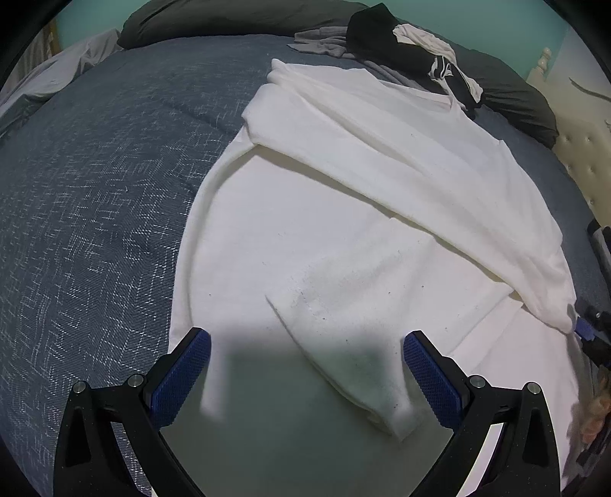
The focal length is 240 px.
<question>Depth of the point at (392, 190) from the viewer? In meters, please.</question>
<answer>0.132 m</answer>
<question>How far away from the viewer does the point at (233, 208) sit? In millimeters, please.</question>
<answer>115 mm</answer>
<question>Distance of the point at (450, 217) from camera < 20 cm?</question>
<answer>yep</answer>
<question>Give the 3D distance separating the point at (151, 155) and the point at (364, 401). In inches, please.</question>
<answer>7.8 in</answer>
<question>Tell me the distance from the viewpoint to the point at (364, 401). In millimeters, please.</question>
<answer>85 mm</answer>
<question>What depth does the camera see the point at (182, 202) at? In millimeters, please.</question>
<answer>121 mm</answer>
